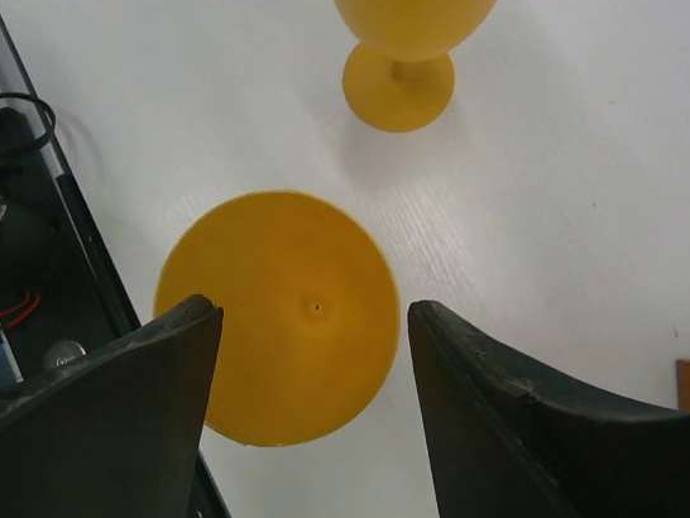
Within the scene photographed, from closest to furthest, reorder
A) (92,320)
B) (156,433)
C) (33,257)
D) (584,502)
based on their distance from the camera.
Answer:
(584,502) → (156,433) → (33,257) → (92,320)

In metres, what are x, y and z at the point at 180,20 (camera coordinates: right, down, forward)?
(-0.120, -0.173, 0.347)

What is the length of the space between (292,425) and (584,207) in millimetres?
246

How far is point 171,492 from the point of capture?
102 millimetres

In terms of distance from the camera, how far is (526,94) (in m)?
0.331

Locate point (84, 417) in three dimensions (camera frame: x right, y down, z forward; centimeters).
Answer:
(-3.5, 2.1, 6.5)

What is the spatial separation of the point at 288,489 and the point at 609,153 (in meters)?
0.300

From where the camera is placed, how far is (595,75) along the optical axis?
1.081 feet

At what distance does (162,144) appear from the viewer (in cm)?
34.1

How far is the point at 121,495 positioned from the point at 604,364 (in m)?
0.311

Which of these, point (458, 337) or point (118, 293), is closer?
point (458, 337)

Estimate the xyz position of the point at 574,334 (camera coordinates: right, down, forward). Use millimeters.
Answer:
(144, 47, 319)

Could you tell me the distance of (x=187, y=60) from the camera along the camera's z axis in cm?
34.4

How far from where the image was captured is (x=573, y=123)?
1.076ft

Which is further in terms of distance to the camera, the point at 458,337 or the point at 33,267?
the point at 33,267

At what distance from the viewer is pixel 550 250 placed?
1.060 feet

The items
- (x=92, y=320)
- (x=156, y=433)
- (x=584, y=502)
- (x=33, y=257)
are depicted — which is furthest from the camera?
(x=92, y=320)

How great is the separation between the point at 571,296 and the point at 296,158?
20.0cm

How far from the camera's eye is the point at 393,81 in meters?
0.332

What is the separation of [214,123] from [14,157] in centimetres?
14.4

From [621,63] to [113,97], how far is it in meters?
0.350

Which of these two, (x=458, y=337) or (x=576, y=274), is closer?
(x=458, y=337)

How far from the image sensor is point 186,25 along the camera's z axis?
34.6 centimetres
